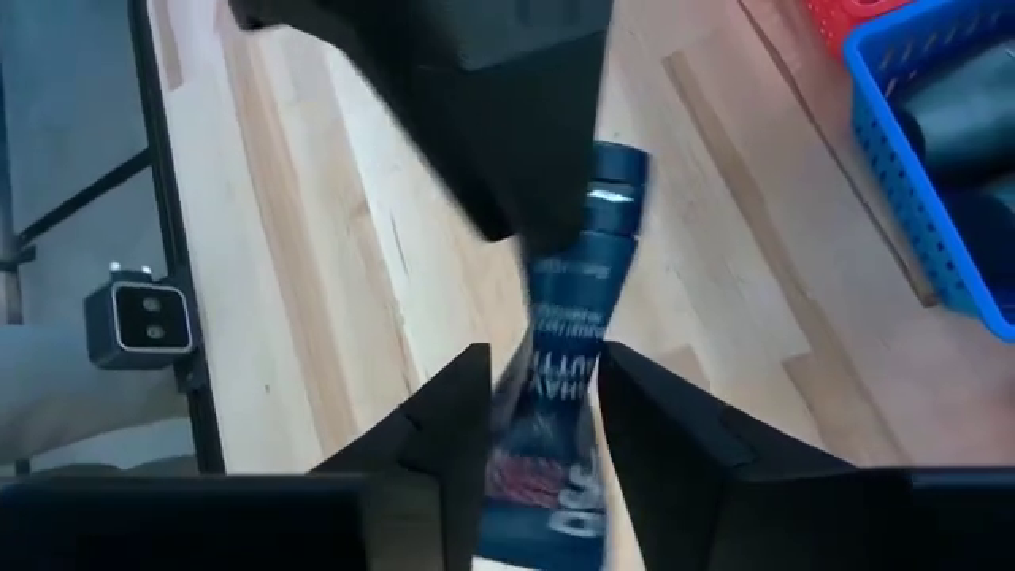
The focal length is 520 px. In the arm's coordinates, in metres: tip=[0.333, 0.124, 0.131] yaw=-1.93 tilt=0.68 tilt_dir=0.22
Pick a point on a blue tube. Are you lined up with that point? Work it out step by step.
Blue tube: pixel (544, 509)
Where the gripper would land if it went straight down: (554, 372)
Error right in the picture ≈ 0.000 m
Error up in the picture ≈ -0.027 m
Picture right, in the arm's axes = (cos(yaw), sin(yaw)) = (cos(-1.93), sin(-1.93)) = (-0.352, -0.936)
Picture up, in the arm's axes = (-sin(yaw), cos(yaw)) = (0.936, -0.352)
Move = error right · picture right + error up · picture up = 0.000 · (-0.352, -0.936) + (-0.027) · (0.936, -0.352) = (-0.025, 0.010) m
Target = tip + move = (0.333, 0.124) + (-0.025, 0.010) = (0.308, 0.134) m
Distance to move = √((-0.025)² + 0.010²) = 0.027 m
Lined up (within 0.02 m)? 0.027 ≥ 0.02, so no
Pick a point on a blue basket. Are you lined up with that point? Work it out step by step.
Blue basket: pixel (931, 30)
Where the gripper would land if it went straight down: (554, 372)
Error right in the picture ≈ 0.107 m
Error up in the picture ≈ 0.118 m
Picture right, in the arm's axes = (cos(yaw), sin(yaw)) = (cos(-1.93), sin(-1.93)) = (-0.352, -0.936)
Picture up, in the arm's axes = (-sin(yaw), cos(yaw)) = (0.936, -0.352)
Move = error right · picture right + error up · picture up = 0.107 · (-0.352, -0.936) + 0.118 · (0.936, -0.352) = (0.073, -0.142) m
Target = tip + move = (0.333, 0.124) + (0.073, -0.142) = (0.406, -0.018) m
Distance to move = √(0.073² + (-0.142)²) = 0.160 m
Lined up (within 0.02 m)? 0.160 ≥ 0.02, so no
